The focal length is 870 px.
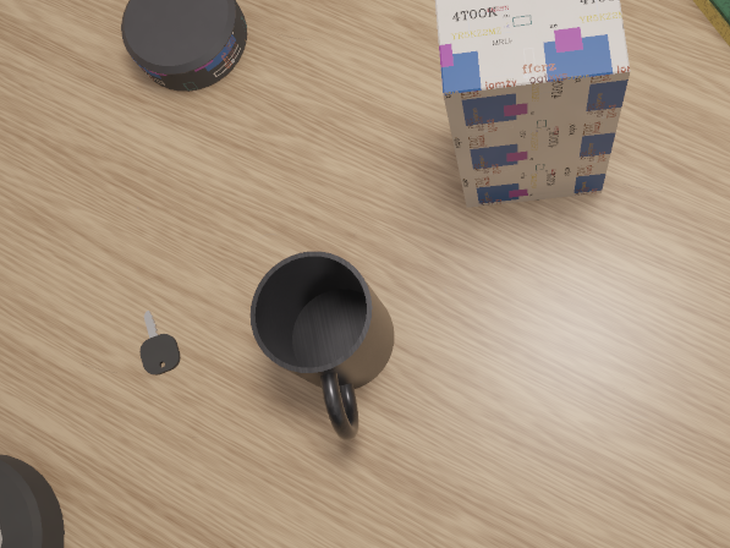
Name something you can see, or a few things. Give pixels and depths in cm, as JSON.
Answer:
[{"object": "box", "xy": [532, 81], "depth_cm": 41.8}, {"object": "key", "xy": [158, 350], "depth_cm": 59.9}, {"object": "mug", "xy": [322, 328], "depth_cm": 58.1}]

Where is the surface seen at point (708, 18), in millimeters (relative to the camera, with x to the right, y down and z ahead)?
(236, -175, 588)

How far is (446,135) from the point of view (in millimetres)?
604

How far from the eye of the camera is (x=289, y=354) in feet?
1.847

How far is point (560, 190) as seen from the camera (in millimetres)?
564

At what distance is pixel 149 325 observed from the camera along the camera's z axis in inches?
23.83

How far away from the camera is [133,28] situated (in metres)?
0.630

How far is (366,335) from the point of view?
0.491 m

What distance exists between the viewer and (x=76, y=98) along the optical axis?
66.5cm

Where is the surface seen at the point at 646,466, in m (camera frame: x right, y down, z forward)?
(0.173, 0.119, 0.526)

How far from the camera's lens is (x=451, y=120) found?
0.454 meters
